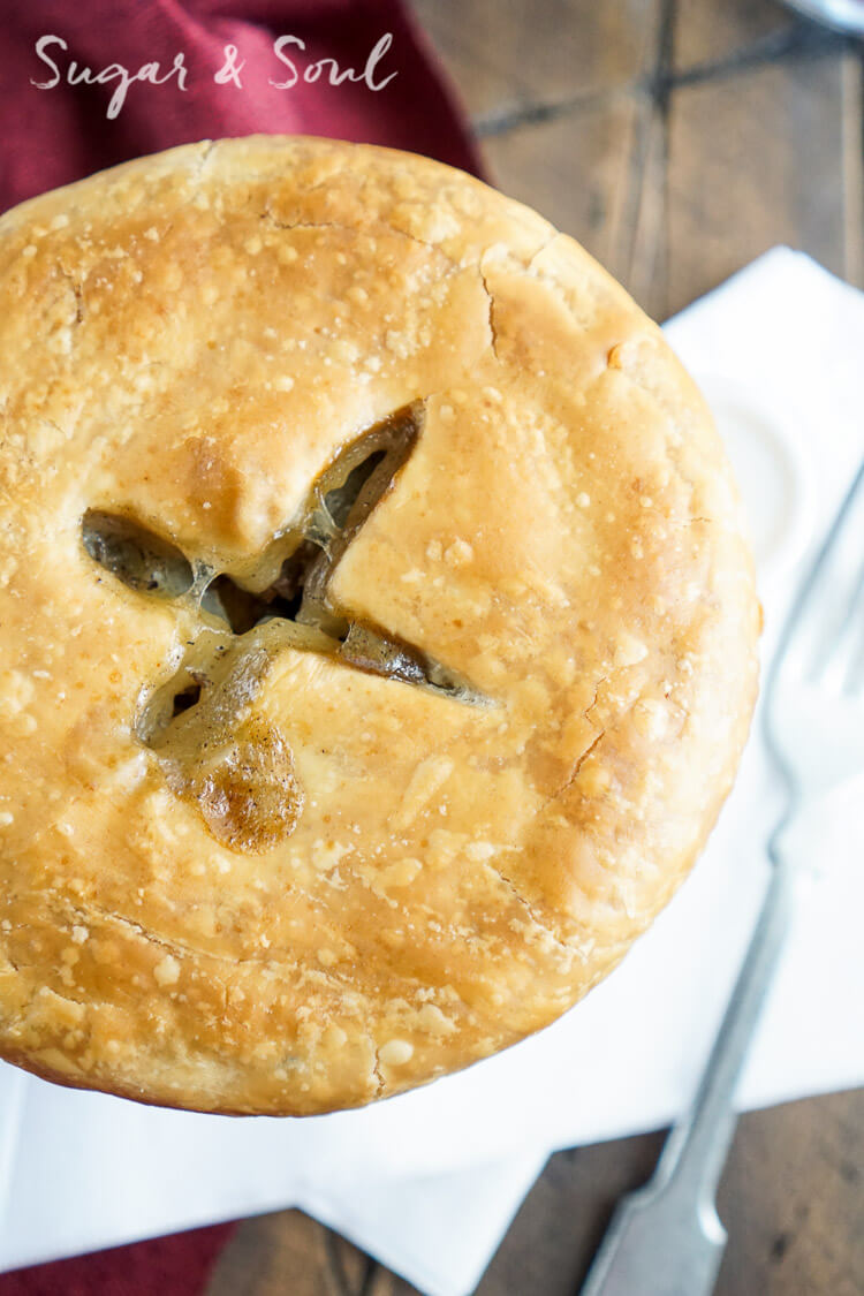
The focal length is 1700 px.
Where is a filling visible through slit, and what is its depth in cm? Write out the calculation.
Position in the image: (257, 635)
Opposite edges: (190, 798), (416, 402)
Span in pixels = sqrt((416 - 190)^2 + (798 - 402)^2) = 456 px
Real span ≈ 5.7 cm
Distance from the camera = focal length * real span / span in pixels = 1700 * 5.7 / 456 = 21.2 cm
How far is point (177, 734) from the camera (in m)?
0.211
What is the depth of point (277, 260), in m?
0.210
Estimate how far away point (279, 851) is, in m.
0.207
